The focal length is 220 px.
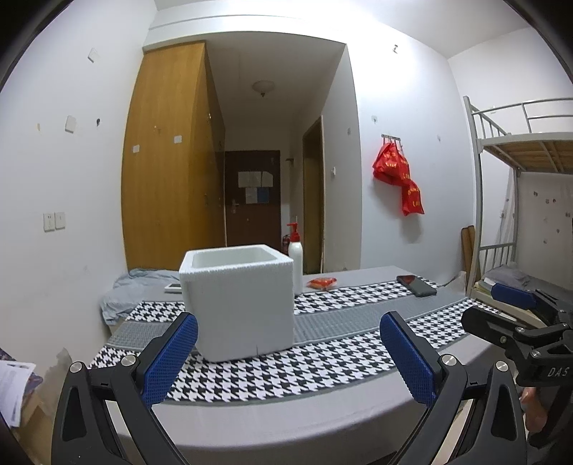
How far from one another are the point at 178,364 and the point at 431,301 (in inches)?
24.50

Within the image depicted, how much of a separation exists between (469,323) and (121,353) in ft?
1.657

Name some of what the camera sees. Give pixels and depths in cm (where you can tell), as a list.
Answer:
- small red soft packet (322,283): 64.3 cm
- white foam box (238,300): 31.7 cm
- cloth-covered table (322,404): 23.5 cm
- pale blue cloth (122,297): 106.0 cm
- bunk bed (519,150)

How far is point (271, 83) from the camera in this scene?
2158 millimetres

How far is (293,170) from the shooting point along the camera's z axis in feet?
12.126

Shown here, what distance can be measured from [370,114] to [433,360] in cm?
190.3

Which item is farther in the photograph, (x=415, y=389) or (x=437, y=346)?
(x=437, y=346)

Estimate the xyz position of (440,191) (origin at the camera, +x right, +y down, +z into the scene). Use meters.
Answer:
(1.482, -0.560, 1.720)

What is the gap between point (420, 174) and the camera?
64.58 inches

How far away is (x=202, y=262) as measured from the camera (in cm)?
43.7

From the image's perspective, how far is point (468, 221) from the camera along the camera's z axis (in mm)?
1877

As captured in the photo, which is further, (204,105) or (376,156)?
(204,105)

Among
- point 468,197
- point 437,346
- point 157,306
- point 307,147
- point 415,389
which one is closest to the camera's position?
point 415,389

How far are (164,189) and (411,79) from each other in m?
2.488

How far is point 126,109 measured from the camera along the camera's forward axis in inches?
44.76

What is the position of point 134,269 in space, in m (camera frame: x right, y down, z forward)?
(-1.216, 0.159, 1.437)

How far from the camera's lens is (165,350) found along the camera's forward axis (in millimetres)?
75

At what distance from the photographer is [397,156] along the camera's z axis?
1.455m
